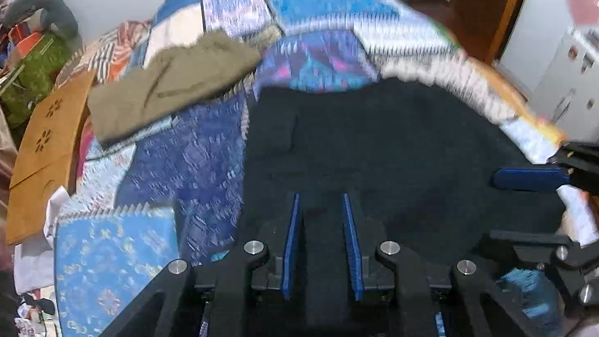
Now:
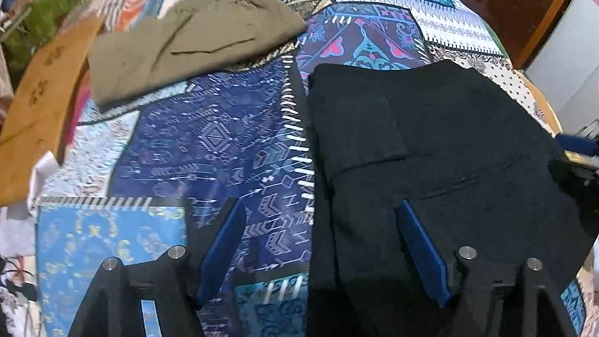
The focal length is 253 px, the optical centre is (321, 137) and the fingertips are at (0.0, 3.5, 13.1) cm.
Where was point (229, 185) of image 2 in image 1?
[207, 187]
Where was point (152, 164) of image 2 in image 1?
[148, 179]
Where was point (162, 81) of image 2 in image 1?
[152, 117]
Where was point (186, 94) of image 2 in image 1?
[172, 126]
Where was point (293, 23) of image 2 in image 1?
[251, 57]
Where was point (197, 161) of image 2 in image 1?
[182, 173]
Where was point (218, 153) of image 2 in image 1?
[197, 166]
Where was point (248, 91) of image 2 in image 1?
[219, 117]
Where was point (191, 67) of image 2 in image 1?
[174, 103]
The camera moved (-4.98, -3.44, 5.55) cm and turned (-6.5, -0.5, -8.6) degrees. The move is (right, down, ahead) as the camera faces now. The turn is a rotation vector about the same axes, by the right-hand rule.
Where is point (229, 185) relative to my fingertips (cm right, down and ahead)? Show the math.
Match in image 1: (207, 187)
Lens distortion: small
Without the rotation = (207, 187) rotated by (6.5, 0.5, 8.6) degrees = (207, 141)
Parallax in y = 141 − 185 = -44 px
Pixels from centre = 141 − 137 = 4 px
Depth = (focal length × move down − pixels from centre × move ahead) ÷ parallax = (253 × (-3.44) − 4 × 5.55) ÷ (-44) = (-870.32 − 22.2) ÷ (-44) = -892.52 ÷ (-44) = 20.3 cm
Right of the camera ≈ -7.9 cm
Down from the camera ≈ 4.1 cm
Offset = (right, down, depth) − fingertips = (-7.9, 4.1, 20.3) − (0.0, 3.5, 13.1) = (-7.9, 0.6, 7.2) cm
Is that point where the fingertips would close? no
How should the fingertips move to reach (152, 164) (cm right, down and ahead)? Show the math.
Match in image 1: (148, 179)
Lens distortion: large, but it has little effect on this depth
Without the rotation = (148, 179) rotated by (6.5, 0.5, 8.6) degrees = (150, 124)
Parallax in y = 124 − 164 = -40 px
Pixels from centre = 124 − 137 = -13 px
Depth = (focal length × move down − pixels from centre × move ahead) ÷ parallax = (253 × (-3.44) − (-13) × 5.55) ÷ (-40) = (-870.32 − (-72.15)) ÷ (-40) = -798.17 ÷ (-40) = 20.0 cm
Right of the camera ≈ -16.1 cm
Down from the camera ≈ 2.6 cm
Offset = (right, down, depth) − fingertips = (-16.1, 2.6, 20.0) − (0.0, 3.5, 13.1) = (-16.1, -0.9, 6.9) cm
Is that point where the fingertips would close? no
